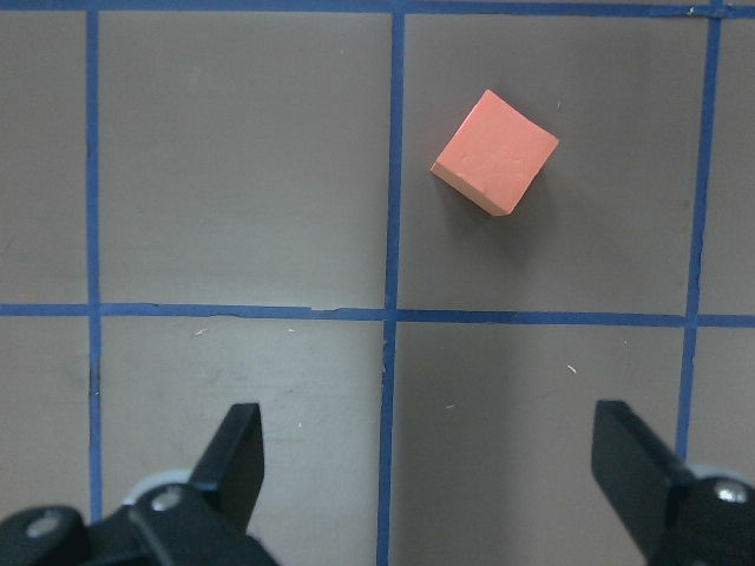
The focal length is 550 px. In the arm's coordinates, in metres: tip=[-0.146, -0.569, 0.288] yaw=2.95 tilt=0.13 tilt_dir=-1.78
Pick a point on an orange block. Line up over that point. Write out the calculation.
Orange block: pixel (491, 159)
Going straight down, the gripper lands at: (409, 303)
Gap right in the image ~ 0.055 m
Gap up in the image ~ 0.104 m
Image right, in the arm's axes = (cos(yaw), sin(yaw)) = (cos(2.95), sin(2.95)) = (-0.982, 0.190)
Image up, in the arm's axes = (-sin(yaw), cos(yaw)) = (-0.190, -0.982)
Move = gap right * image right + gap up * image up = 0.055 * (-0.982, 0.190) + 0.104 * (-0.190, -0.982) = (-0.074, -0.092) m
Goal = tip + move = (-0.146, -0.569) + (-0.074, -0.092) = (-0.220, -0.661) m
Length of the move = sqrt((-0.074)**2 + (-0.092)**2) = 0.118 m
Lined up to begin with (within 0.02 m)? 0.118 >= 0.02, so no
